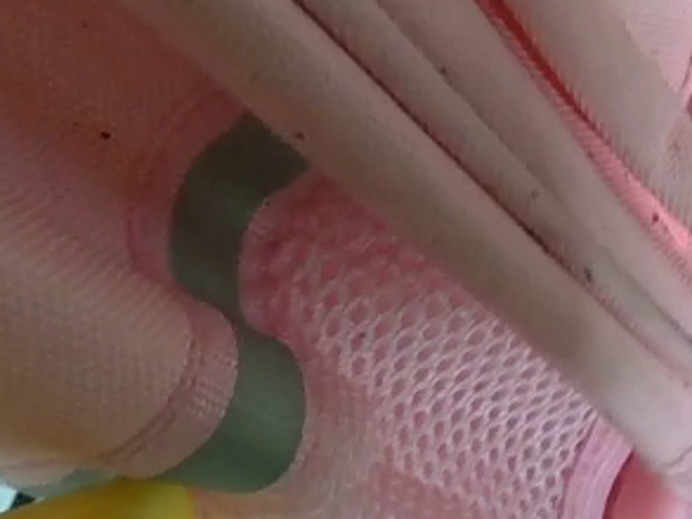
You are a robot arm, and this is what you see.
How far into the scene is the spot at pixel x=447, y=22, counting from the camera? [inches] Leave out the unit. 3.5
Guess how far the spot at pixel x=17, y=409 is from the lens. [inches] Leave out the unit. 3.1
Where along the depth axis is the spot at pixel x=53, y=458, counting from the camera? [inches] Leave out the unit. 3.2
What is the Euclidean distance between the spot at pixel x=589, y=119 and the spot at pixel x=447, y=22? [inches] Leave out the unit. 1.0
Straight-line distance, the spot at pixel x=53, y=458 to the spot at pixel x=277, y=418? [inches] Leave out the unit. 0.8
